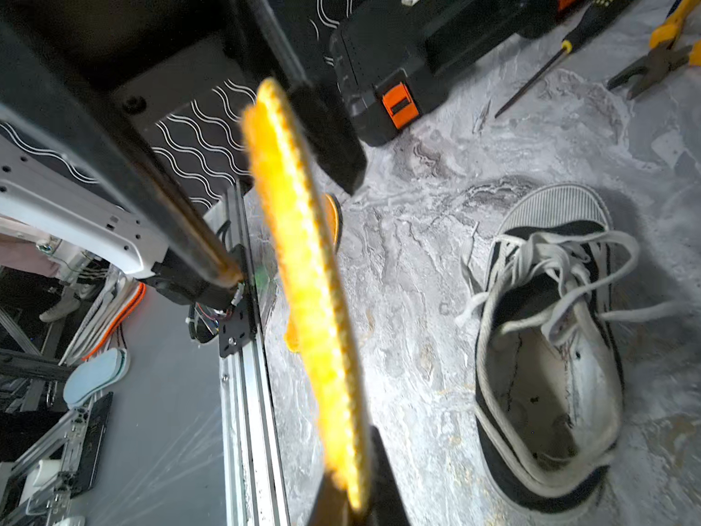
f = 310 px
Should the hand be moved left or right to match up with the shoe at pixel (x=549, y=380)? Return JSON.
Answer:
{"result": "right"}
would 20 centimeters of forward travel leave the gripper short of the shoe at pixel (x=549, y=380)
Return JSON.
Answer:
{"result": false}
